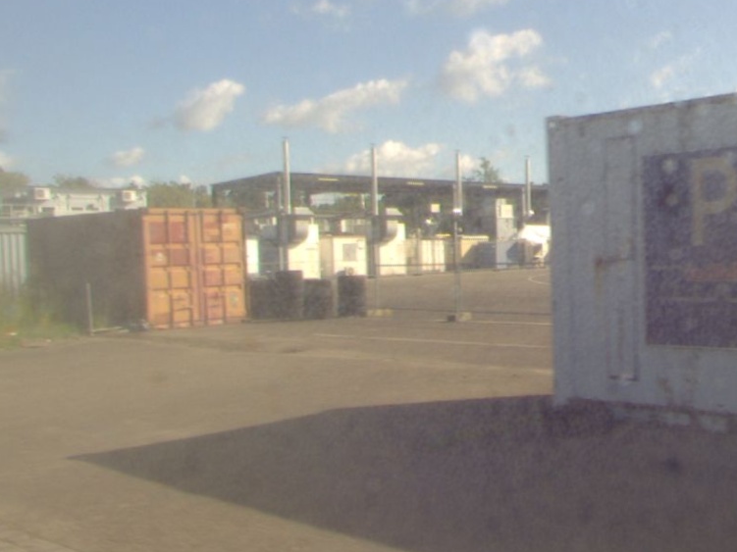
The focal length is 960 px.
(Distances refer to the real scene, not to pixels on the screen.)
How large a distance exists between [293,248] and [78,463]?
197ft

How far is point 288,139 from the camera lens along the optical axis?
218ft

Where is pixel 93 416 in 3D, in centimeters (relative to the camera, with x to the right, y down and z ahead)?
(-260, 133, 1032)

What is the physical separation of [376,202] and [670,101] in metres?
63.6

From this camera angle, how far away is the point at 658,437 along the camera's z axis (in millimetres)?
7229

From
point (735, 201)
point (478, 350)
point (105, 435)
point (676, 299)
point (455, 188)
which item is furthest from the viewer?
point (455, 188)

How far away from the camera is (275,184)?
250 feet

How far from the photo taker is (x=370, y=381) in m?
11.5

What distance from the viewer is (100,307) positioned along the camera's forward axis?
22.4 meters

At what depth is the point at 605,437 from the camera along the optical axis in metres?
7.36

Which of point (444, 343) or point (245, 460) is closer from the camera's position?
point (245, 460)

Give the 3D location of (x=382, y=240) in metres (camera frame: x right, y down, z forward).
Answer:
(1.22, -2.50, 72.18)

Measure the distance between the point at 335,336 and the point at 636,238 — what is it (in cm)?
1073

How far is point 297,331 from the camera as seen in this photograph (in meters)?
19.3

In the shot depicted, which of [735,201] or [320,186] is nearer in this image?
[735,201]

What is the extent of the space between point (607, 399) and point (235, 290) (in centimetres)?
1630

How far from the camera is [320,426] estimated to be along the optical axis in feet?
28.8

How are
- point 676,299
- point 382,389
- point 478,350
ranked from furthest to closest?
point 478,350 > point 382,389 > point 676,299

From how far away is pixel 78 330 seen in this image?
21.8 meters

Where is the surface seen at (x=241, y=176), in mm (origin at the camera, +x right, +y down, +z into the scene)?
(-8348, -6619, 70890)

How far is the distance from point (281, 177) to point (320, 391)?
187ft

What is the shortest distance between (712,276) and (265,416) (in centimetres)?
454

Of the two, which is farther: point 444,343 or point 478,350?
point 444,343
